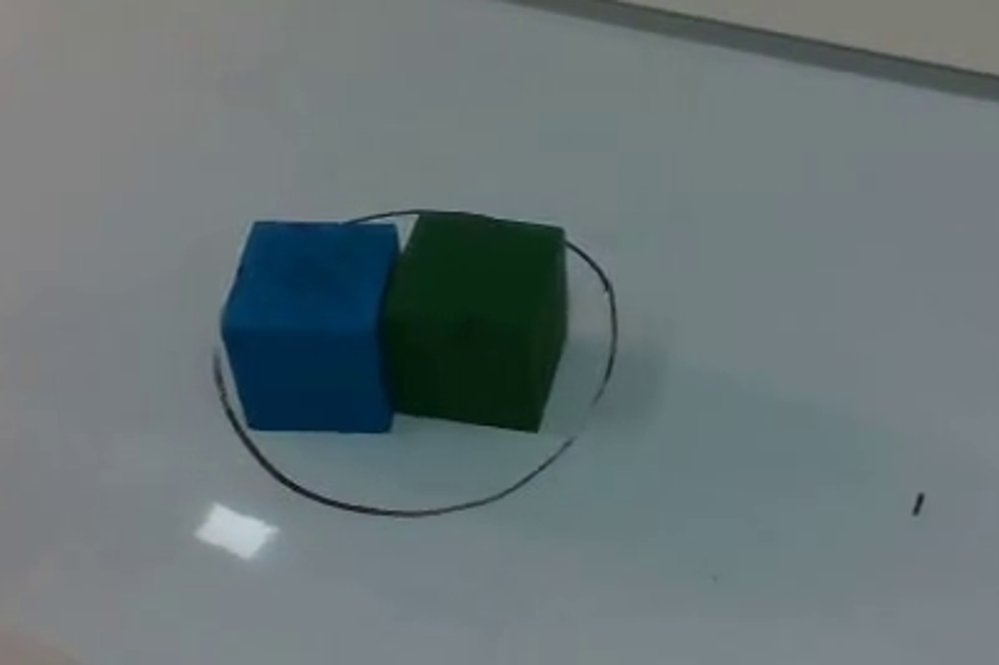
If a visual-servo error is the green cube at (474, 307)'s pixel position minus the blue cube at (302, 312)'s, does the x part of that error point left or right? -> right
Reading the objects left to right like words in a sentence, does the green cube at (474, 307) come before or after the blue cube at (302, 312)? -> after
